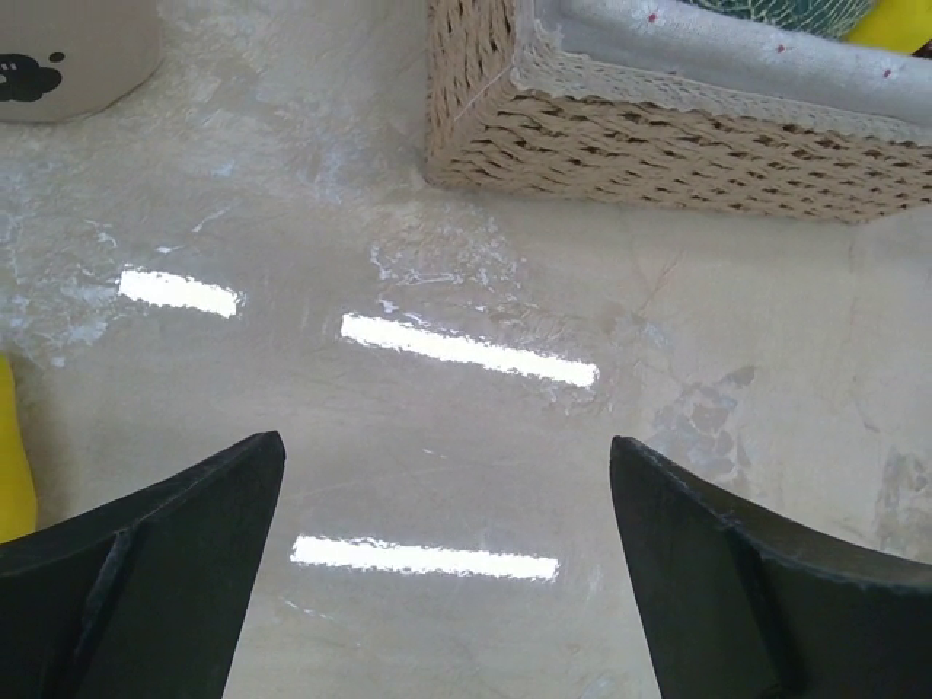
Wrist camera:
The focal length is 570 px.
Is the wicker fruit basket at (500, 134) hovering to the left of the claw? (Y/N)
N
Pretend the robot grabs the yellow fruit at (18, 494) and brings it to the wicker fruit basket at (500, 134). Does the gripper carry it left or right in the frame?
right
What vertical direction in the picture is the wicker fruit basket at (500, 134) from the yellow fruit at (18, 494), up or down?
up
